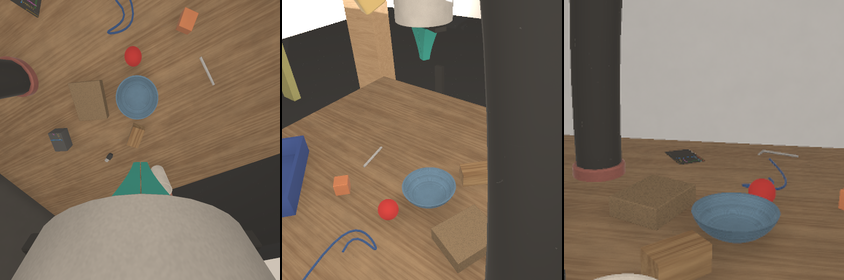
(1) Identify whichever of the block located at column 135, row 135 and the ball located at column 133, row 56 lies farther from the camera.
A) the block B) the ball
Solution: A)
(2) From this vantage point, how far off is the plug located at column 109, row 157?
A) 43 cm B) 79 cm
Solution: A)
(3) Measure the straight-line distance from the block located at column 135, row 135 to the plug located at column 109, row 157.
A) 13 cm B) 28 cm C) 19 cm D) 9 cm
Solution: A)
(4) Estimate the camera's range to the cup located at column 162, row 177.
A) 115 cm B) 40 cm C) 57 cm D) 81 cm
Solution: B)
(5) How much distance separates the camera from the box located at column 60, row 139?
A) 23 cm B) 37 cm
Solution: B)
